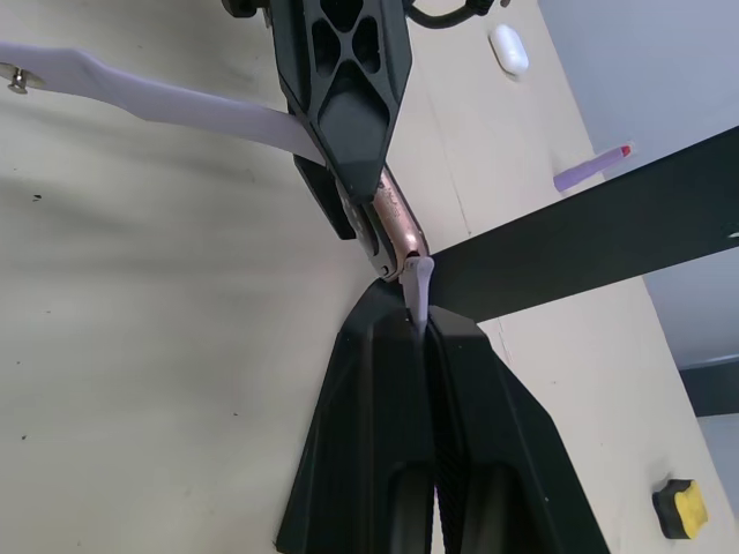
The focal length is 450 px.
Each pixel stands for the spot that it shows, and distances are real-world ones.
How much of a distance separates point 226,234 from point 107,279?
0.052 m

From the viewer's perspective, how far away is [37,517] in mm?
121

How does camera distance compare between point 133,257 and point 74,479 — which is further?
point 133,257

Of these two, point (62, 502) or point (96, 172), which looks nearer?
point (62, 502)

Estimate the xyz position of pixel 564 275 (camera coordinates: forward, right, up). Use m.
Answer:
(0.186, 0.080, 0.000)

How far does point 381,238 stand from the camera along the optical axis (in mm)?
108

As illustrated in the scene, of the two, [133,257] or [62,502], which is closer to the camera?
[62,502]

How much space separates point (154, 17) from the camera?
20.4 centimetres

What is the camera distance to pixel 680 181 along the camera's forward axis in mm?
137

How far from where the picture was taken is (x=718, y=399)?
69.2cm

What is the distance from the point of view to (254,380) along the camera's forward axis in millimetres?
179

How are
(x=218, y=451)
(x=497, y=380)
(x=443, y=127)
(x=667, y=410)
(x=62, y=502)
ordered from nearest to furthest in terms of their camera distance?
1. (x=497, y=380)
2. (x=62, y=502)
3. (x=218, y=451)
4. (x=443, y=127)
5. (x=667, y=410)

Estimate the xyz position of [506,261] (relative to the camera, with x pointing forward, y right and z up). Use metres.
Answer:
(0.192, 0.058, 0.005)

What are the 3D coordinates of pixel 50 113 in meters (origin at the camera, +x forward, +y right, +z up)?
(0.159, -0.114, 0.057)

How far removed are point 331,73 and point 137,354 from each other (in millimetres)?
115

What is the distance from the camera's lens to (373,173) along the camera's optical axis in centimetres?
10.0

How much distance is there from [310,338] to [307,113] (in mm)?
128

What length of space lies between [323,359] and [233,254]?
0.062 metres

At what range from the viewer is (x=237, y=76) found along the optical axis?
22.8cm

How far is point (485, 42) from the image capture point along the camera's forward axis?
0.514 m

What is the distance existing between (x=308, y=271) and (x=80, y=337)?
0.100 metres

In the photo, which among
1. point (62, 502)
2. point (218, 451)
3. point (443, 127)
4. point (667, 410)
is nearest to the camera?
point (62, 502)

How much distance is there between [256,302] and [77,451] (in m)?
0.082
